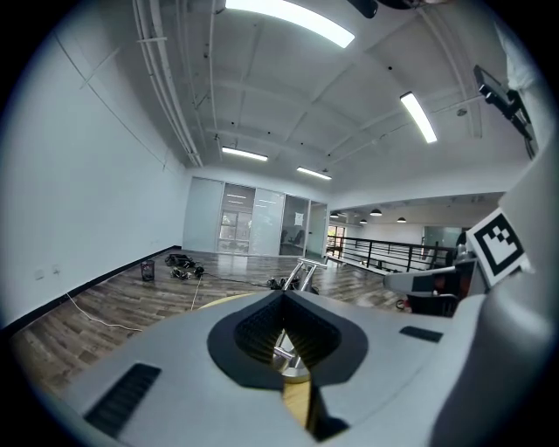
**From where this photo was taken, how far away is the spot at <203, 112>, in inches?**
roughly 100.8 in

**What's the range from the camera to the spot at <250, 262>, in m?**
roughly 3.664 m

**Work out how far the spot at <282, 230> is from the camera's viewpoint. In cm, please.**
roughly 498.8 cm

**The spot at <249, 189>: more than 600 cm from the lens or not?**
no

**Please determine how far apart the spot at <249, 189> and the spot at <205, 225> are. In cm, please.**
roughly 196.1 cm

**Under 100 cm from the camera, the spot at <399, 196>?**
no

